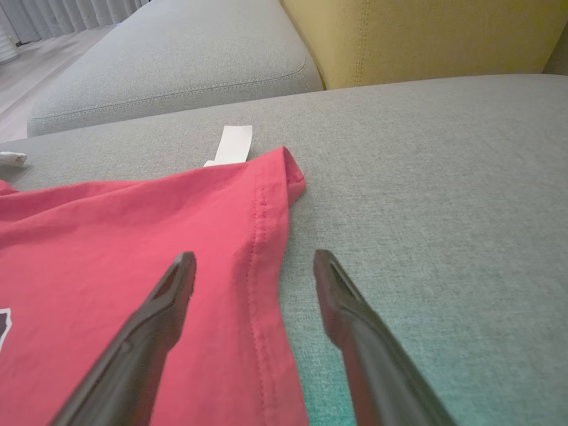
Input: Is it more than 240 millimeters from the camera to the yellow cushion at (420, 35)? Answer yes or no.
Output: Yes.
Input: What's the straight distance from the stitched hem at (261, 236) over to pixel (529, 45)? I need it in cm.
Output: 52.3 centimeters.
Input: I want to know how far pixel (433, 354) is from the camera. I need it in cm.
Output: 12.3 centimeters.
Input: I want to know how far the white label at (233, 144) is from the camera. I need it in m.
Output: 0.231 meters.
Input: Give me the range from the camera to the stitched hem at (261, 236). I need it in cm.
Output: 14.0 centimeters.
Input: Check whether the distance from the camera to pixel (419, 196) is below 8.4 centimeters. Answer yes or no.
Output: No.
